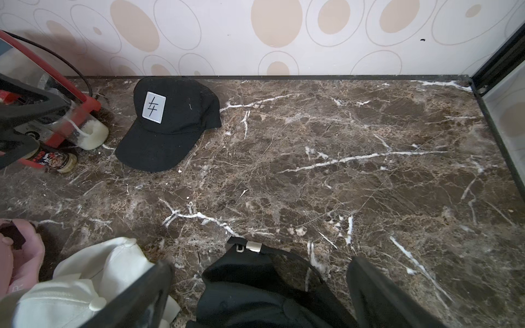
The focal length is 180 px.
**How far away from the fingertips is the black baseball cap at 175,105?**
34 cm

